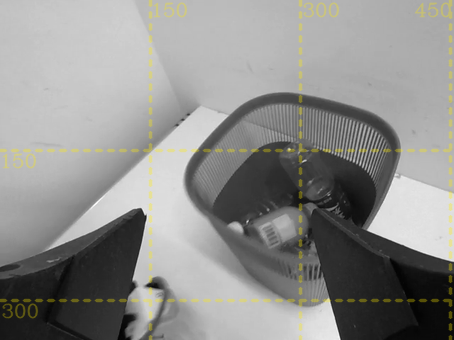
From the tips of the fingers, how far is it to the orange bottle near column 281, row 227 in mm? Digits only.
309

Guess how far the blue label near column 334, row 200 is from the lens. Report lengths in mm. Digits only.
487

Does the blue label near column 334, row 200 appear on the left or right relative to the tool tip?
right

